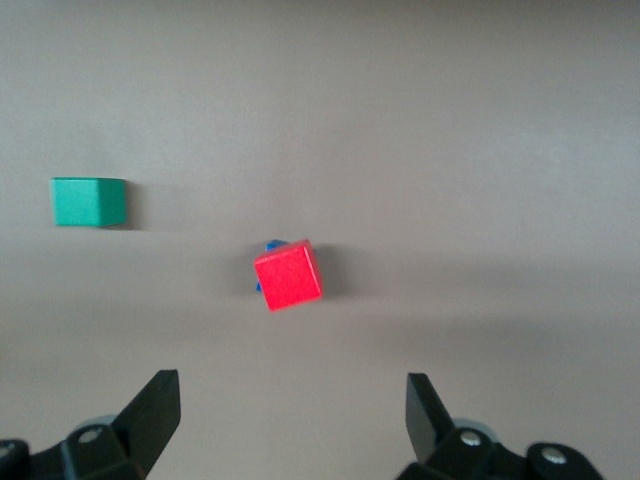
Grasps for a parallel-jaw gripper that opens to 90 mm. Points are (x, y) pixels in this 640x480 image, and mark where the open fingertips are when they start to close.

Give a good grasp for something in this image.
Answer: [[255, 282], [328, 261]]

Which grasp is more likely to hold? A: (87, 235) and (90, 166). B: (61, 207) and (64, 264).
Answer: A

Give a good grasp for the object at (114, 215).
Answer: [[94, 230], [95, 172]]

